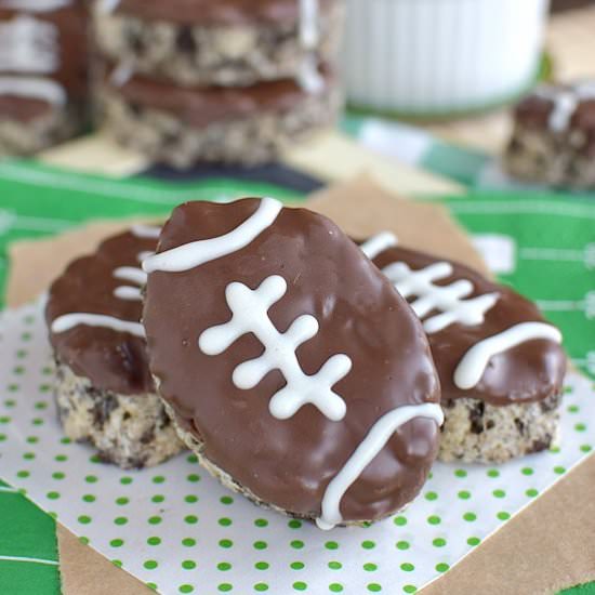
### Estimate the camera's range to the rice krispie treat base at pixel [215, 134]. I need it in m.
Roughly 0.570 metres

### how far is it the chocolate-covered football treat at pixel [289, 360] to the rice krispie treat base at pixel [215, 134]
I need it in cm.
Roughly 25.0 centimetres

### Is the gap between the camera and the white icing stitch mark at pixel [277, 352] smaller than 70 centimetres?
Yep

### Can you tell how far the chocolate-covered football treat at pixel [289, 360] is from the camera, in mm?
Roughly 333 millimetres

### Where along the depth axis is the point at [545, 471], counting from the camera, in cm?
Roughly 37.5 centimetres

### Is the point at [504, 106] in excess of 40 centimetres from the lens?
Yep

